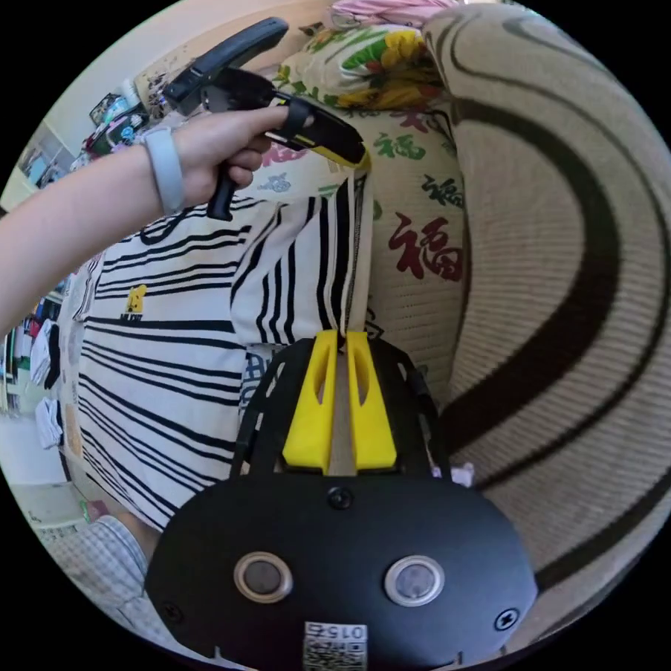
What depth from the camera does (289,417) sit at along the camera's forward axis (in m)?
0.072

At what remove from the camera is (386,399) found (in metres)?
0.076

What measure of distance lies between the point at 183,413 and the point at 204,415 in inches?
1.45

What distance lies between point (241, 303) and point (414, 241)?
233 millimetres

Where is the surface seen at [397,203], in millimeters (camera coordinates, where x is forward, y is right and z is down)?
(266, 90, -195)

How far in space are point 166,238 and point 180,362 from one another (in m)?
0.233

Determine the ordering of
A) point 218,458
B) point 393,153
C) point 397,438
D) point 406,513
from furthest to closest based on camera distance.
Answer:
point 393,153
point 218,458
point 397,438
point 406,513

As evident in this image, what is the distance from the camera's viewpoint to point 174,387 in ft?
0.740

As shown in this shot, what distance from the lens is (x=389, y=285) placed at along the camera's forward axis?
24.0cm

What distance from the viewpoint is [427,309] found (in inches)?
9.14

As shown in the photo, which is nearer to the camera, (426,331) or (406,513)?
(406,513)

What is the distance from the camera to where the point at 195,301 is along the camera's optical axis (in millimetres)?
244

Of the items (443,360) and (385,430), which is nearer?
(385,430)

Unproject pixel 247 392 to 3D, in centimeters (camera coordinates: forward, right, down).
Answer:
(22.1, -10.1, 6.4)

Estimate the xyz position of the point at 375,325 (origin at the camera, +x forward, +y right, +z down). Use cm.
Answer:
(23.1, 4.5, -1.2)

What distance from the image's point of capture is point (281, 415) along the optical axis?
72 millimetres

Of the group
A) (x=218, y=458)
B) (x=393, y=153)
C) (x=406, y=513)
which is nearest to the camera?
(x=406, y=513)

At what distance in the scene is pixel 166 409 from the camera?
223mm

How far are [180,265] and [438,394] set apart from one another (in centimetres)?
39.5

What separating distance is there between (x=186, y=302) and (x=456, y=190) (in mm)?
454

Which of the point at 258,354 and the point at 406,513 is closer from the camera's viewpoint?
the point at 406,513

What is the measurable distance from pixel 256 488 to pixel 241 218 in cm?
33.8

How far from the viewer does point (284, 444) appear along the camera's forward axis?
0.063 metres
